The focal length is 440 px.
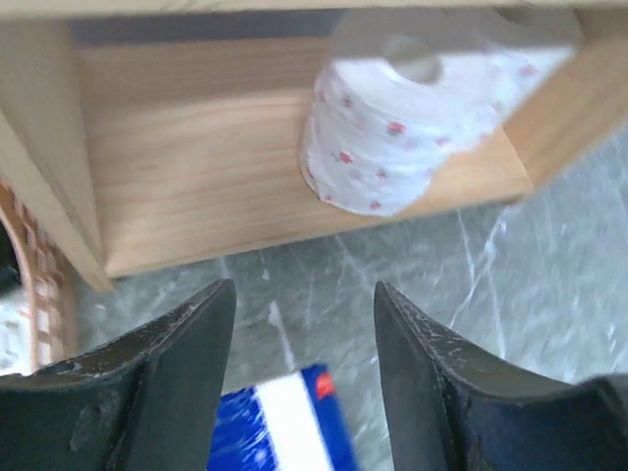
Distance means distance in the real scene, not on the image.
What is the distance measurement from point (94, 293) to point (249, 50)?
0.817 ft

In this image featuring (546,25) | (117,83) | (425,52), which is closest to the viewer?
(425,52)

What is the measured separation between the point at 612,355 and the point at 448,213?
0.21 m

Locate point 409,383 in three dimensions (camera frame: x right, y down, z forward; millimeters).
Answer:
(16, 25, 74)

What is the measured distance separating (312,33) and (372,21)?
170 mm

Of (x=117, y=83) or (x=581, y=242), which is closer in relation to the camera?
(x=117, y=83)

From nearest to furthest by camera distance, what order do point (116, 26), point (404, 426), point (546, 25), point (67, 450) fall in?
point (67, 450) < point (404, 426) < point (546, 25) < point (116, 26)

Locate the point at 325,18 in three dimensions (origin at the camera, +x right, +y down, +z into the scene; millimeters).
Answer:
(12, -220, 448)

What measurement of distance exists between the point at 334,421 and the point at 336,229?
0.15 meters

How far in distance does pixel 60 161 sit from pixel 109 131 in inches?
4.99

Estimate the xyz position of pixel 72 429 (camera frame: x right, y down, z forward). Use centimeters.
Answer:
(-3.5, 2.9, 6.4)

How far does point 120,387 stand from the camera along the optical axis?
77 millimetres

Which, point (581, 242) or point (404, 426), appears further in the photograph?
point (581, 242)

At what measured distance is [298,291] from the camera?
0.39m

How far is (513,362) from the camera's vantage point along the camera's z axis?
39.9cm

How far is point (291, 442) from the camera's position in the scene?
0.24 m

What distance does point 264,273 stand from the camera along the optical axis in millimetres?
386

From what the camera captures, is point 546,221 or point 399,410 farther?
point 546,221

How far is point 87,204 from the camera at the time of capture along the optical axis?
0.906 feet

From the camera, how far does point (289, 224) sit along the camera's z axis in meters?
0.34

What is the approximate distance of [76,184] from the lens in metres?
0.26

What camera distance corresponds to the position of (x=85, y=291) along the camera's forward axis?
348 millimetres

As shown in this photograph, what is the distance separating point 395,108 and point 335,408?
0.589 ft
